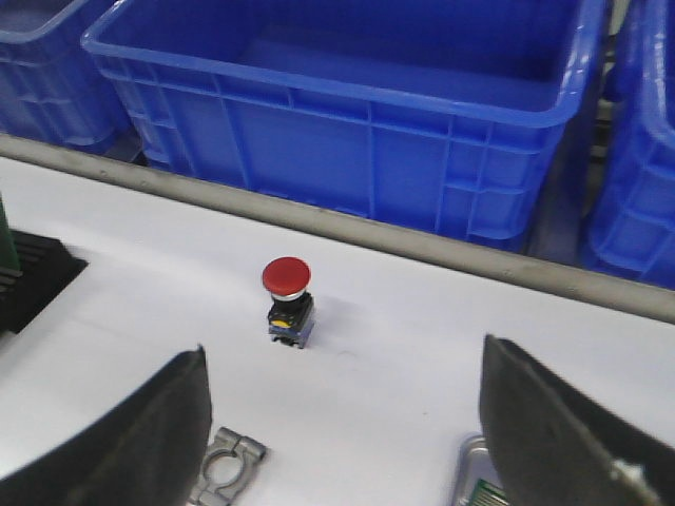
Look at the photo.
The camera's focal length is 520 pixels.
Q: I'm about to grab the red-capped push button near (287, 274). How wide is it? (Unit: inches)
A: Probably around 1.4 inches.
